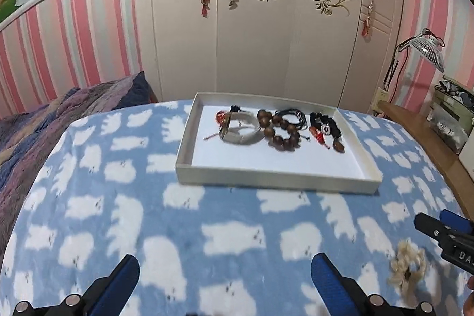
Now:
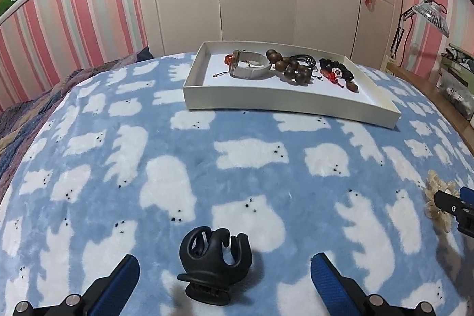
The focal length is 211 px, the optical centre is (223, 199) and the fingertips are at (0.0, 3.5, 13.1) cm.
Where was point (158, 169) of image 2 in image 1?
[154, 250]
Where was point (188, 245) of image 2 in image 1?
out of view
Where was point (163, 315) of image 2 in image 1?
out of view
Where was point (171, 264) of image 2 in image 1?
out of view
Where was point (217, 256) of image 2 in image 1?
out of view
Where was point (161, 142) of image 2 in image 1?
[155, 220]
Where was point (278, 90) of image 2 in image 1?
[263, 173]
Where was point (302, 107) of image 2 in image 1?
[285, 184]
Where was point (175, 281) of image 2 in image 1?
out of view
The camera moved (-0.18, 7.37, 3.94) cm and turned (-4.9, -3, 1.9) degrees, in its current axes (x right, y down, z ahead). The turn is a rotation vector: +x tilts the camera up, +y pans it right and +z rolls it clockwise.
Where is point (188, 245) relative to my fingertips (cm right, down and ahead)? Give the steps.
Same point in image 1: out of view, so can't triangulate
Depth by eye ~ 13.5 cm
Right of the camera ~ -2.3 cm
Down from the camera ~ 3.1 cm
Offset = (right, down, depth) - fingertips = (-2.3, 3.1, 13.5) - (0.0, 3.5, 13.1) = (-2.3, -0.4, 0.4) cm
Would the fingertips close on that exact spot? maybe
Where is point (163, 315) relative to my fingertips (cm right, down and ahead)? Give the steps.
Same point in image 1: out of view, so can't triangulate
Depth by eye ~ 13.4 cm
Right of the camera ~ -4.5 cm
Down from the camera ~ 8.6 cm
Offset = (right, down, depth) - fingertips = (-4.5, 8.6, 13.4) - (0.0, 3.5, 13.1) = (-4.5, 5.1, 0.3) cm
Would the fingertips close on that exact spot? no
